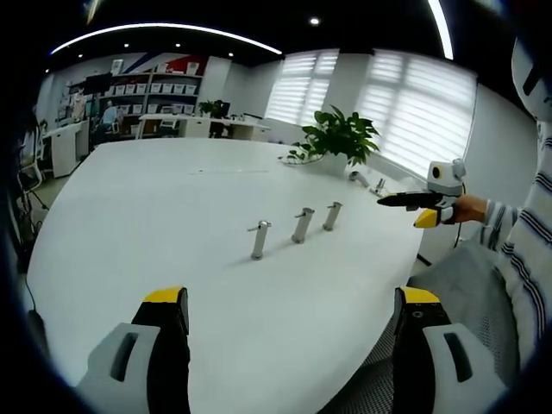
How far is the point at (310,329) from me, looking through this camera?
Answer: 184 mm
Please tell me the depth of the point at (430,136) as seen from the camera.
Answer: 1633 mm
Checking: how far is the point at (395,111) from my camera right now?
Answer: 1895 mm
